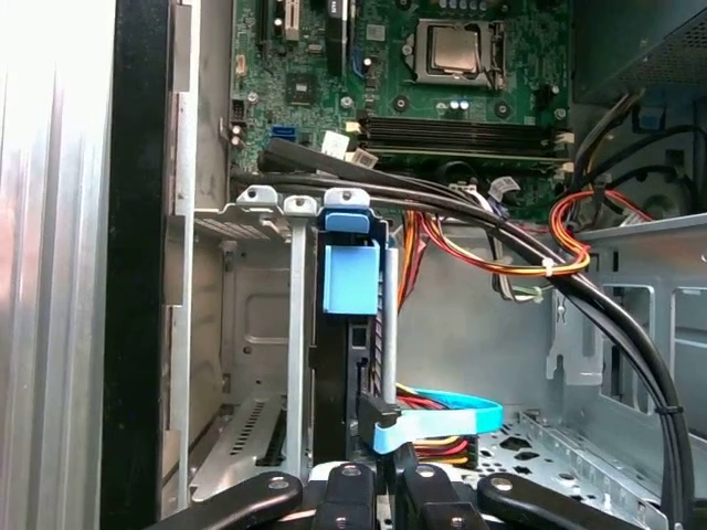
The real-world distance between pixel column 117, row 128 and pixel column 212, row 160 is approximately 12cm.
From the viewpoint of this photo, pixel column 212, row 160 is 26cm away.
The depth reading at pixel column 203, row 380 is 25cm.
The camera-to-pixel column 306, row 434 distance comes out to 17cm.
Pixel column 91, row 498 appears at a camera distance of 31cm.
